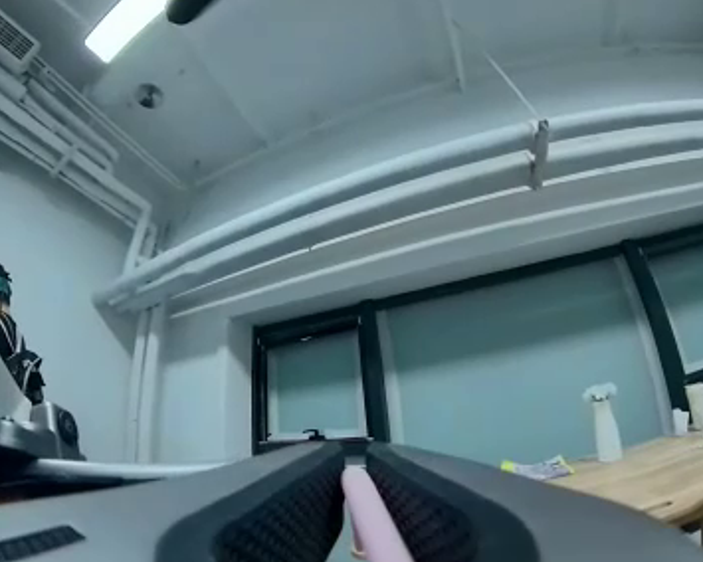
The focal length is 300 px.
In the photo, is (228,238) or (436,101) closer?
(228,238)

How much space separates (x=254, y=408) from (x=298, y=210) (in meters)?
1.34

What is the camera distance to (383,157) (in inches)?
69.21

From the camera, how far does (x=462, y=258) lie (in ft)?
4.72

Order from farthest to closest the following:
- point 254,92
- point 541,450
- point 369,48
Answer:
1. point 254,92
2. point 369,48
3. point 541,450

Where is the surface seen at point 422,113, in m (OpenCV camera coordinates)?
(0.453, -1.093, 1.786)

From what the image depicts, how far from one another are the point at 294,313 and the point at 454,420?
1.17m

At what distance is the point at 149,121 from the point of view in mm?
1985

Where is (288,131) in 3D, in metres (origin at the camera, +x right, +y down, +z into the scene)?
(-0.494, -1.162, 2.185)

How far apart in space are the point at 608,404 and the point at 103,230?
3352mm

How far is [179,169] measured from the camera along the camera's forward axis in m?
2.41

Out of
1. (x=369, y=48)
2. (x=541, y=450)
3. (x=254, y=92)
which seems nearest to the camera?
(x=541, y=450)

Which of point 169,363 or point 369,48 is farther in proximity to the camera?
point 169,363

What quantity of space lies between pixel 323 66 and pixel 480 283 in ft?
5.69

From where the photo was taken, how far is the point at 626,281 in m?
1.30

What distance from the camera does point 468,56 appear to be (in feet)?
5.41

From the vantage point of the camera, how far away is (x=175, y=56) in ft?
5.32

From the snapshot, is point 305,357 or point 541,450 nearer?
point 541,450

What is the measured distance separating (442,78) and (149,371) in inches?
112.59

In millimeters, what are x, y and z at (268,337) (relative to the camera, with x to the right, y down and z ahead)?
(-583, 390, 2026)

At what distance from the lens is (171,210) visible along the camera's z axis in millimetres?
2573

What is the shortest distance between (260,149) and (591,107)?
2334mm

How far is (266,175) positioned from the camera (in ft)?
7.07
